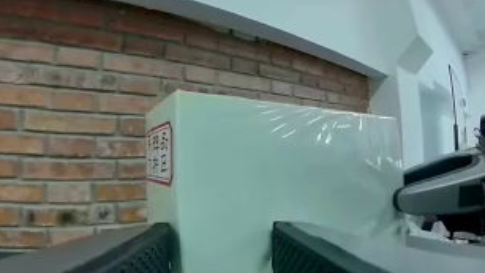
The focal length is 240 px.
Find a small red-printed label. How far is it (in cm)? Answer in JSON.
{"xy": [160, 153], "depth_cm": 11.6}
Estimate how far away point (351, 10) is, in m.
1.09
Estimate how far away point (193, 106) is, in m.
0.11
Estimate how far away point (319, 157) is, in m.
0.14
